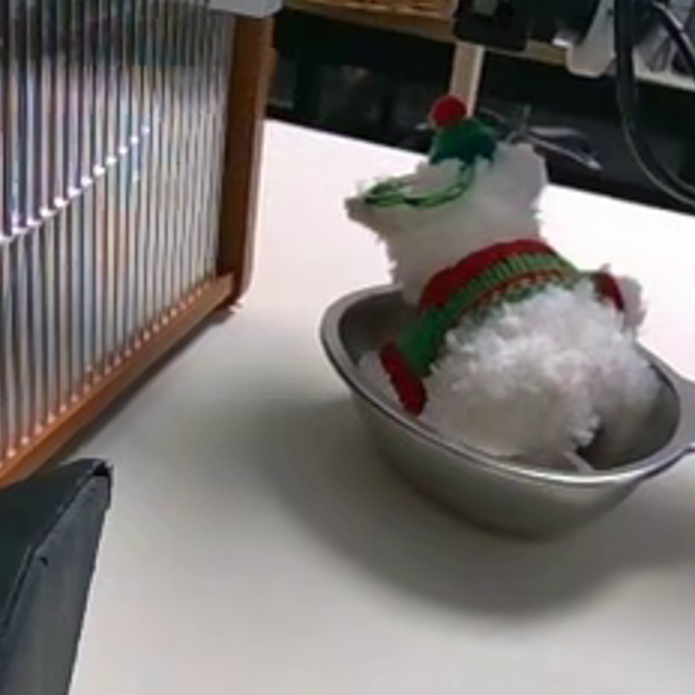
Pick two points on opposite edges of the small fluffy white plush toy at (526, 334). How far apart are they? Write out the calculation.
Actual size ≈ 12.9 cm
Edge pixels: (370, 188), (632, 433)
Apparent size = √((632 − 370)² + (433 − 188)²) = 359 px
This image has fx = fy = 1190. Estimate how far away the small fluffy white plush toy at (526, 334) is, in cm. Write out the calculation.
Distance from the camera = focal length × actual size / apparent size = 1190 × 12.9 / 359 = 42.8 cm
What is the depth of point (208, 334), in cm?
49.5
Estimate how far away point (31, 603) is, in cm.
8.0
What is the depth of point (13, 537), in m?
0.085
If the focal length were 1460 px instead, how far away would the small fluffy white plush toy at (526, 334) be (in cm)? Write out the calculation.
Distance from the camera = focal length × actual size / apparent size = 1460 × 12.9 / 359 = 52.5 cm
